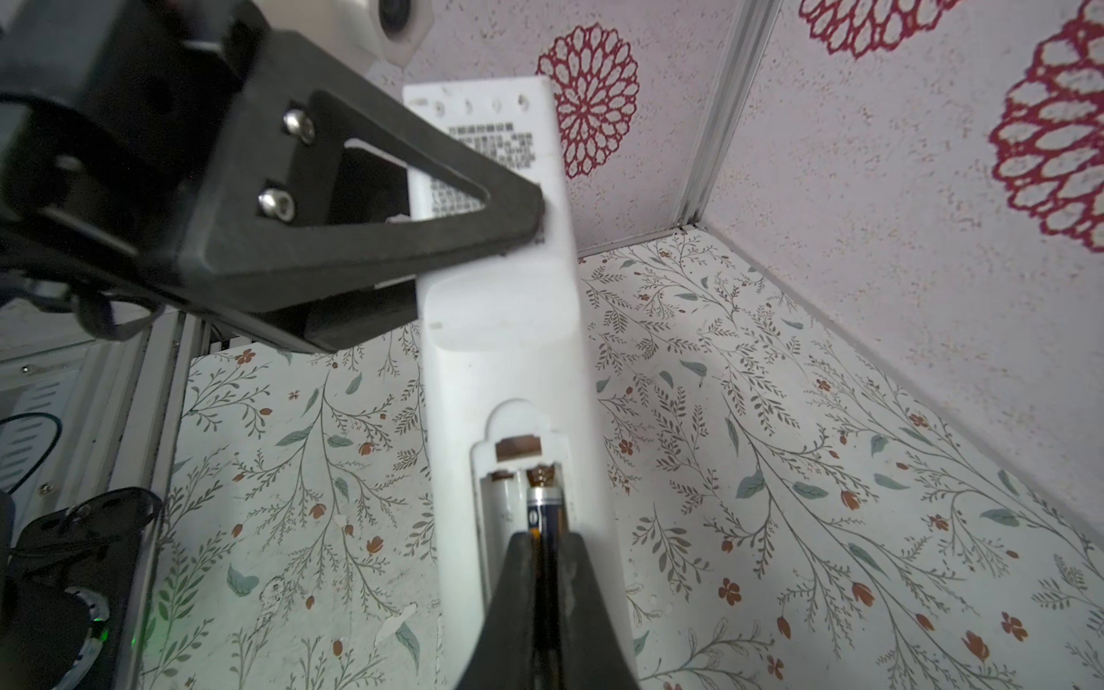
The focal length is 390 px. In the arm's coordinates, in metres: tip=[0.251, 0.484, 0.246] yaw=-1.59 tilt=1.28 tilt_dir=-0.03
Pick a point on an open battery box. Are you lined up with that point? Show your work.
Open battery box: pixel (518, 447)
Where the gripper would land if lowered straight down: (530, 688)
Offset right in the image ≈ -0.007 m
Offset up in the image ≈ 0.020 m
Image right, in the arm's axes = (cos(yaw), sin(yaw)) = (cos(-1.59), sin(-1.59)) = (-0.019, -1.000)
Image up, in the arm's axes = (-sin(yaw), cos(yaw)) = (1.000, -0.019)
Move = offset right × image right + offset up × image up = -0.007 × (-0.019, -1.000) + 0.020 × (1.000, -0.019) = (0.020, 0.007) m
Goal = tip + move = (0.251, 0.484) + (0.020, 0.007) = (0.271, 0.491) m
Distance to move = √(0.020² + 0.007²) = 0.021 m
Lined up (within 0.02 m)? 0.021 ≥ 0.02, so no
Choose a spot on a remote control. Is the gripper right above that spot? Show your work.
Remote control: pixel (496, 341)
Where the gripper would land if lowered straight down: (530, 688)
Offset right in the image ≈ -0.014 m
Offset up in the image ≈ 0.041 m
Image right, in the arm's axes = (cos(yaw), sin(yaw)) = (cos(-1.59), sin(-1.59)) = (-0.019, -1.000)
Image up, in the arm's axes = (-sin(yaw), cos(yaw)) = (1.000, -0.019)
Move = offset right × image right + offset up × image up = -0.014 × (-0.019, -1.000) + 0.041 × (1.000, -0.019) = (0.041, 0.013) m
Goal = tip + move = (0.251, 0.484) + (0.041, 0.013) = (0.292, 0.497) m
Distance to move = √(0.041² + 0.013²) = 0.043 m
Lined up (within 0.02 m)? 0.043 ≥ 0.02, so no
